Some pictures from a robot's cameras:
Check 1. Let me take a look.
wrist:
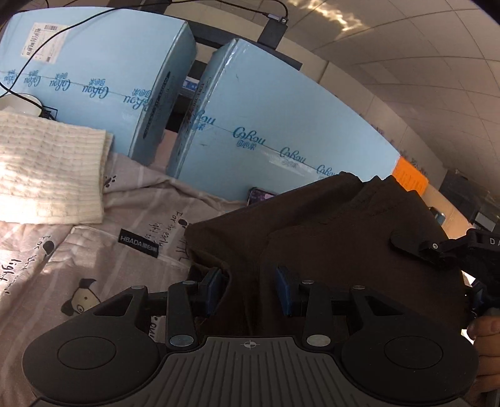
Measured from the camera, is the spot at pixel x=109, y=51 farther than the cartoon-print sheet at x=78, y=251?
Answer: yes
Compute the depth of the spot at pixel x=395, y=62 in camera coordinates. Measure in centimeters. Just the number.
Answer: 221.0
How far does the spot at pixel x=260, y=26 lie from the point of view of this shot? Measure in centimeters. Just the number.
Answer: 305.5
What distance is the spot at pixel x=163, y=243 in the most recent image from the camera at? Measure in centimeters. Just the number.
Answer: 24.6
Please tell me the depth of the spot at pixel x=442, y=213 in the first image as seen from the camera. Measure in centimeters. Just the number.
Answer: 53.9
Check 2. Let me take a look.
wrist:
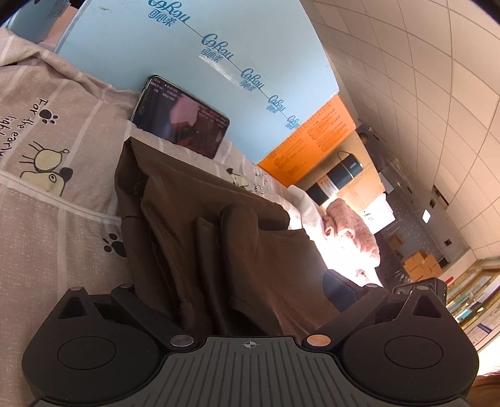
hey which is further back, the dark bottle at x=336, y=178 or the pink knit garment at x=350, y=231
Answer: dark bottle
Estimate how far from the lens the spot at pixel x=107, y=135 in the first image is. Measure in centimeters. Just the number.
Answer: 28.4
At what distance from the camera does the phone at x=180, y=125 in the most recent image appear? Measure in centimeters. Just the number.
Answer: 28.6
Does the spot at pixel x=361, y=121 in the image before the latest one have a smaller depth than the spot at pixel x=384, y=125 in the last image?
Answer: yes
